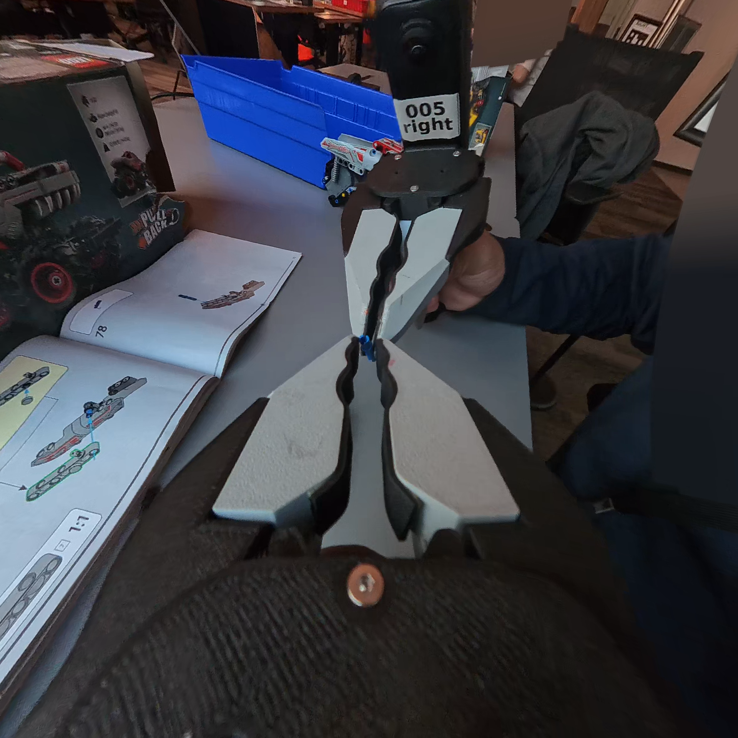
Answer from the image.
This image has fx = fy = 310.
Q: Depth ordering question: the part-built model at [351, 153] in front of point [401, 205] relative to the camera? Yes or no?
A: no
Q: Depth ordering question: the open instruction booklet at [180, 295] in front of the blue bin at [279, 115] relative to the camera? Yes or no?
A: yes
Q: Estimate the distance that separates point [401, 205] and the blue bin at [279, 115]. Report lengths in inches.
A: 14.8
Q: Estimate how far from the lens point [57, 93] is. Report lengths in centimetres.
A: 19.7
